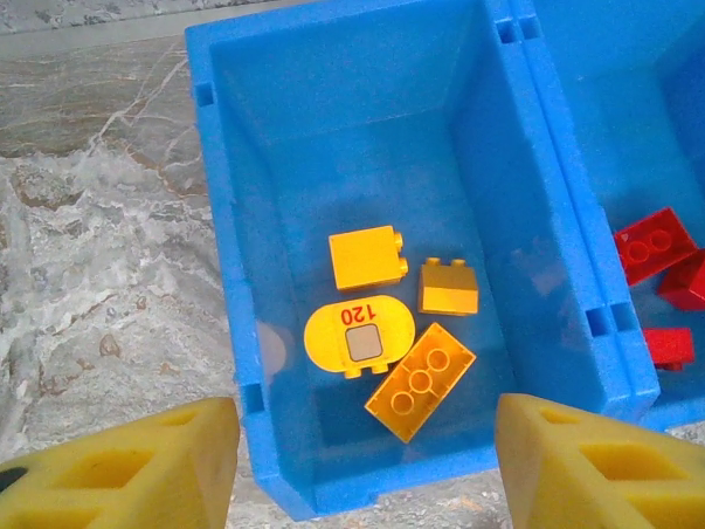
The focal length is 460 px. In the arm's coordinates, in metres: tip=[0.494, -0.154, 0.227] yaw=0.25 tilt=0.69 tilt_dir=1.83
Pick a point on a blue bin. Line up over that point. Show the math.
Blue bin: pixel (382, 107)
Where the gripper would land: (368, 381)
Offset right in the image: about 0.011 m
Offset up in the image: about 0.173 m
Image right, in the arm's axes = (cos(yaw), sin(yaw)) = (cos(0.25), sin(0.25)) = (0.969, 0.247)
Image up, in the arm's axes = (-sin(yaw), cos(yaw)) = (-0.247, 0.969)
Move = offset right * image right + offset up * image up = 0.011 * (0.969, 0.247) + 0.173 * (-0.247, 0.969) = (-0.032, 0.170) m
New position = tip + move = (0.494, -0.154) + (-0.032, 0.170) = (0.462, 0.016) m
Length of the move = sqrt((-0.032)^2 + 0.170^2) = 0.173 m
Lined up before the move (within 0.02 m)? 0.173 >= 0.02, so no
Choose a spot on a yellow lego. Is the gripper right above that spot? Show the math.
Yellow lego: pixel (432, 368)
Where the gripper would land: (368, 381)
Offset right in the image: about 0.037 m
Offset up in the image: about 0.008 m
Image right, in the arm's axes = (cos(yaw), sin(yaw)) = (cos(0.25), sin(0.25)) = (0.969, 0.247)
Image up, in the arm's axes = (-sin(yaw), cos(yaw)) = (-0.247, 0.969)
Move = offset right * image right + offset up * image up = 0.037 * (0.969, 0.247) + 0.008 * (-0.247, 0.969) = (0.034, 0.017) m
New position = tip + move = (0.494, -0.154) + (0.034, 0.017) = (0.528, -0.137) m
Length of the move = sqrt(0.034^2 + 0.017^2) = 0.038 m
Lined up (within 0.02 m)? 0.038 >= 0.02, so no
